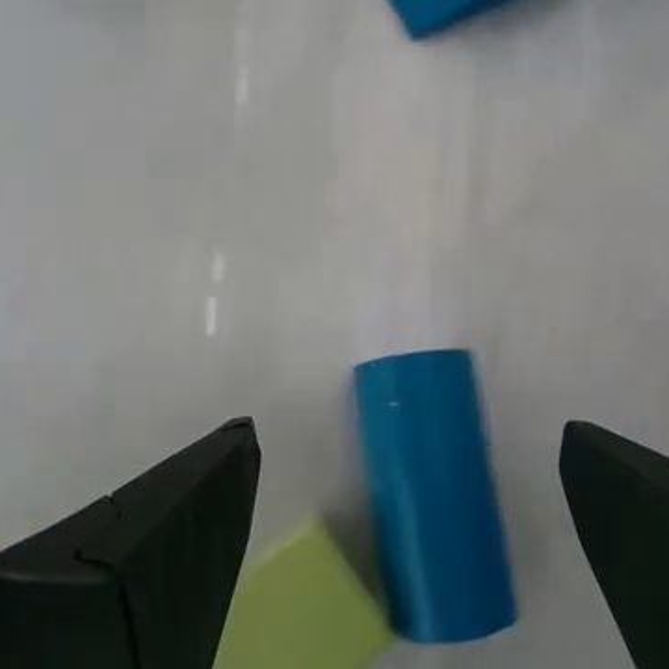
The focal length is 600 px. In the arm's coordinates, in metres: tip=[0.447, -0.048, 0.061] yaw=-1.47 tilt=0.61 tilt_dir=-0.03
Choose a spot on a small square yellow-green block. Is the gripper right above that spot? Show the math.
Small square yellow-green block: at (305, 623)
Going straight down, the gripper lands at: (397, 452)
Error right in the image ≈ -0.019 m
Error up in the image ≈ -0.034 m
Image right, in the arm's axes = (cos(yaw), sin(yaw)) = (cos(-1.47), sin(-1.47)) = (0.101, -0.995)
Image up, in the arm's axes = (-sin(yaw), cos(yaw)) = (0.995, 0.101)
Move = error right * image right + error up * image up = -0.019 * (0.101, -0.995) + (-0.034) * (0.995, 0.101) = (-0.036, 0.015) m
Goal = tip + move = (0.447, -0.048) + (-0.036, 0.015) = (0.411, -0.033) m
Distance to move = sqrt((-0.036)^2 + 0.015^2) = 0.039 m
Lined up (within 0.02 m)? 0.039 >= 0.02, so no
